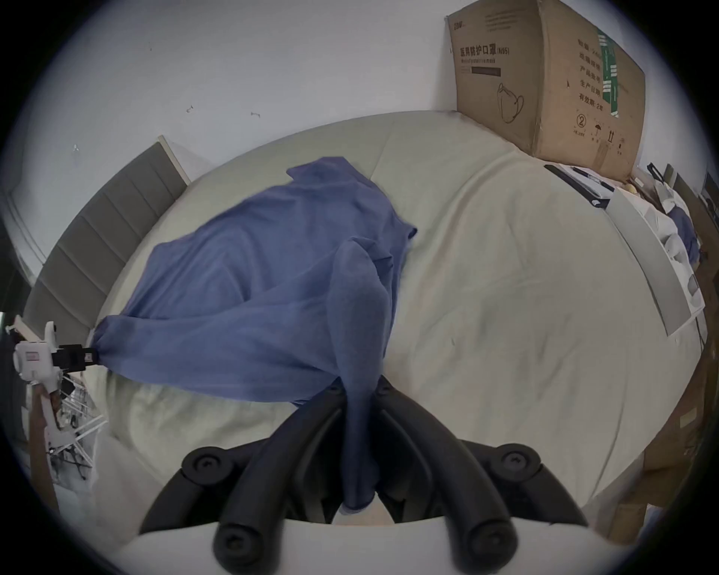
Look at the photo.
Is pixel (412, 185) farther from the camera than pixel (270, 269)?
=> Yes
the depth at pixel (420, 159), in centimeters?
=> 35.5 centimeters
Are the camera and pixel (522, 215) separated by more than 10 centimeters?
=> Yes
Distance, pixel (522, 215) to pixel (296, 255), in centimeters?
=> 30.4 centimeters
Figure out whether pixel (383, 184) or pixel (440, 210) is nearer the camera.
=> Pixel (440, 210)
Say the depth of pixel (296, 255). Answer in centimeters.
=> 24.1 centimeters
